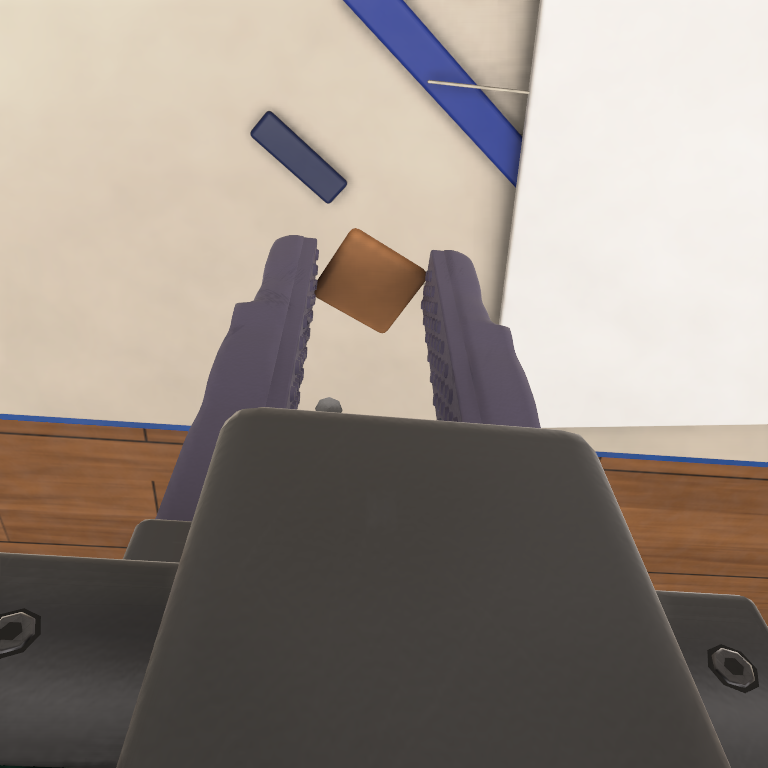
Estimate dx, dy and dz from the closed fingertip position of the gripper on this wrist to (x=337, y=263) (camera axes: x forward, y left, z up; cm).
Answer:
(-0.5, 0.9, 0.1)

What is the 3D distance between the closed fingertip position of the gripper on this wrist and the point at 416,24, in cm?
13.2

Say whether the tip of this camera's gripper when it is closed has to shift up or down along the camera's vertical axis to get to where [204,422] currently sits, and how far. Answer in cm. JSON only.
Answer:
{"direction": "down", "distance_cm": 3.6}

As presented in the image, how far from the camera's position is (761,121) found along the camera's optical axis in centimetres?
25.7

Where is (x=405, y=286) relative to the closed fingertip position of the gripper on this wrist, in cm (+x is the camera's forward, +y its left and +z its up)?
(-0.1, -0.9, -0.4)

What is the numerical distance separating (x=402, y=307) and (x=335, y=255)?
23mm

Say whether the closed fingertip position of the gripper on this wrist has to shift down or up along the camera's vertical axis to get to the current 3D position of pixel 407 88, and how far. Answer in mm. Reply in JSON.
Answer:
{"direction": "up", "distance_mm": 92}

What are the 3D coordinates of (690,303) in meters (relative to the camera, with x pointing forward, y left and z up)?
(0.307, -0.151, 0.040)

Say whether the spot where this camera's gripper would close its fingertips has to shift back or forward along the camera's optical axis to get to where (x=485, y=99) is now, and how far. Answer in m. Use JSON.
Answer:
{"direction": "forward", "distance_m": 0.090}

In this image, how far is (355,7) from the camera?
0.236 m

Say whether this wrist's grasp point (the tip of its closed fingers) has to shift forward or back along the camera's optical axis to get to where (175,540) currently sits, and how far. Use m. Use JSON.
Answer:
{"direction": "back", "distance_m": 0.091}

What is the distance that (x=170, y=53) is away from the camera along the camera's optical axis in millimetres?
248

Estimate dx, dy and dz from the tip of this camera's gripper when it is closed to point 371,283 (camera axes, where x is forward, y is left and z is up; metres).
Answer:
(-0.002, 0.000, -0.003)

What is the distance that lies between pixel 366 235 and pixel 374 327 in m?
0.026

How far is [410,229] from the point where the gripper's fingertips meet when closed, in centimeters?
13.6

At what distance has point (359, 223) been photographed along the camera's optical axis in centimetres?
29.2

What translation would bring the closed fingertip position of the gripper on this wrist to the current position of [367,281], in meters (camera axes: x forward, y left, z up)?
(-0.002, 0.001, -0.003)

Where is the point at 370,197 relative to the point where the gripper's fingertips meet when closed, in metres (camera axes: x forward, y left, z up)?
(0.118, 0.003, 0.055)

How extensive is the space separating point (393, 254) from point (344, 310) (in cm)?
2.1

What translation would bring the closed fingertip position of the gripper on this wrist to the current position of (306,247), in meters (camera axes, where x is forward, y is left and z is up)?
(-0.012, 0.016, 0.004)
